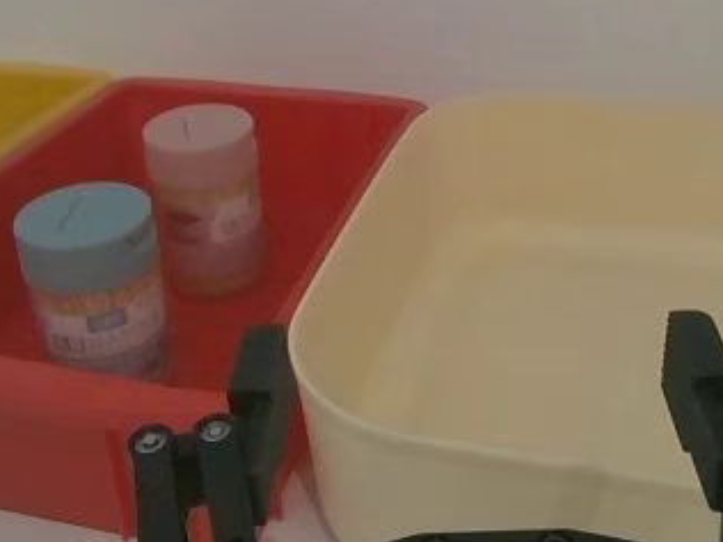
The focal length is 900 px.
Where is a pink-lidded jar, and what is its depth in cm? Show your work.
Location: (197, 142)
Endpoints: (195, 107), (220, 293)
Size in pixels = sqrt((220 - 195)**2 + (293 - 107)**2) = 188 px
Physical size ~ 8.7 cm
Distance = focal length * physical size / size in pixels = 900 * 8.7 / 188 = 41.6 cm
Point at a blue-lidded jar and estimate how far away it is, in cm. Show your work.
Location: (85, 234)
Endpoints: (33, 292), (158, 276)
Size in pixels = sqrt((158 - 33)**2 + (292 - 276)**2) = 126 px
Physical size ~ 4.3 cm
Distance = focal length * physical size / size in pixels = 900 * 4.3 / 126 = 30.7 cm
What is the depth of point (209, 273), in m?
0.412
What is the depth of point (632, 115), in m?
0.449
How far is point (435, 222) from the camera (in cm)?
44.7
